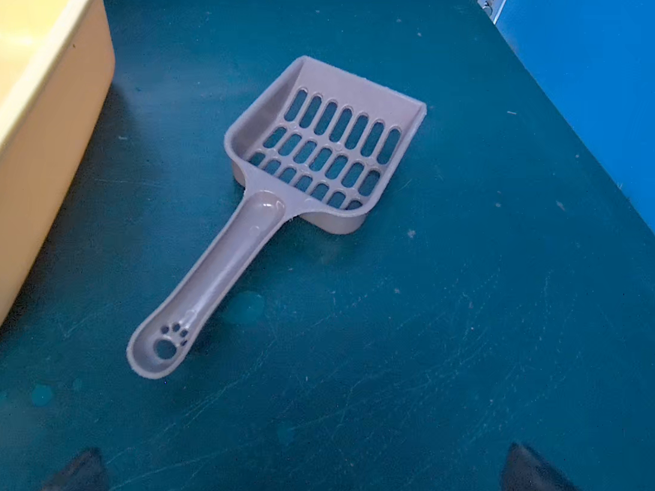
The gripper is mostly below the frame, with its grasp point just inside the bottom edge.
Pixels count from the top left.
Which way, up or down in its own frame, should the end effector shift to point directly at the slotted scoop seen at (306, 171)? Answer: up
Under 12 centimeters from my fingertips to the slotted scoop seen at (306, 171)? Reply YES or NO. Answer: NO
